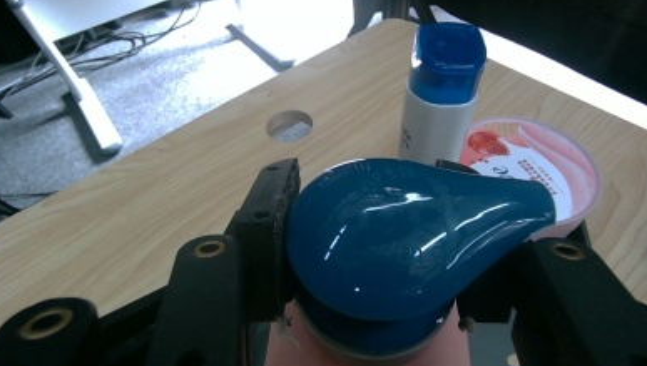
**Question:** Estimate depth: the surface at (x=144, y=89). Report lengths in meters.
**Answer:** 1.48 m.

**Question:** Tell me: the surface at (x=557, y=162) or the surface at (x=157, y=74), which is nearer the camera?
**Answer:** The surface at (x=557, y=162).

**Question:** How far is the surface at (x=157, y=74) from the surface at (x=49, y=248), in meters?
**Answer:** 1.40 m.

